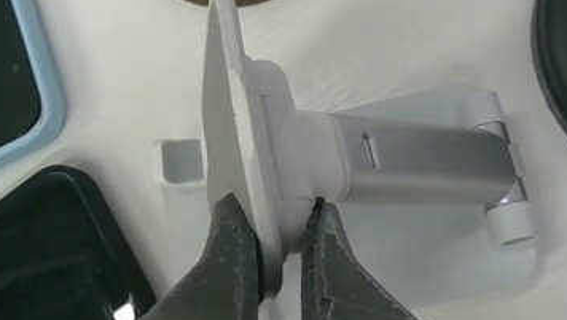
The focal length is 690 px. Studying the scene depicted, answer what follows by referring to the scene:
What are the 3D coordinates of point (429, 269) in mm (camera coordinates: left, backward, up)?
(-46, -218, -35)

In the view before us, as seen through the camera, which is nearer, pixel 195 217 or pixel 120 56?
pixel 195 217

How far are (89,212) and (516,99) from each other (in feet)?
0.495

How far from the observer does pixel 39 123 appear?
0.255 meters

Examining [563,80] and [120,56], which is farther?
[120,56]

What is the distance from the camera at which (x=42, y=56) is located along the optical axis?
26.4 cm

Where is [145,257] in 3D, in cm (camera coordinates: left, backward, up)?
(4.9, -24.7, -3.4)

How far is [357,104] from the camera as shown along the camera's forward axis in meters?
0.235

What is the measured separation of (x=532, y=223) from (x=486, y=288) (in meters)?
0.026

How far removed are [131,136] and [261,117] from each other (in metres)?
0.133

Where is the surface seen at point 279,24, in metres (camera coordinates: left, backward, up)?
(0.001, -0.247, 0.049)

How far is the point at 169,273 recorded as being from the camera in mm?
244

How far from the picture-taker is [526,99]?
219mm

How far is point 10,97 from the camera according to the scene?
26.0cm

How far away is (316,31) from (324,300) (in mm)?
164

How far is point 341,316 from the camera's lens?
8.6cm

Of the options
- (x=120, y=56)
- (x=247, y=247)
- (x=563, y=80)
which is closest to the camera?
(x=247, y=247)

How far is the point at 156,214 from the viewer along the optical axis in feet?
0.815

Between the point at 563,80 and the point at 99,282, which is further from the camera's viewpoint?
the point at 99,282

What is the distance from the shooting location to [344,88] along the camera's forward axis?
23.7cm

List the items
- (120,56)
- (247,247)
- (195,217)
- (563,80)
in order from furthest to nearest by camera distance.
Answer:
(120,56), (195,217), (563,80), (247,247)

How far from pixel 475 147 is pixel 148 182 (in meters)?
0.121

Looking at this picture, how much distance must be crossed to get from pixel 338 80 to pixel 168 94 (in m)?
0.064
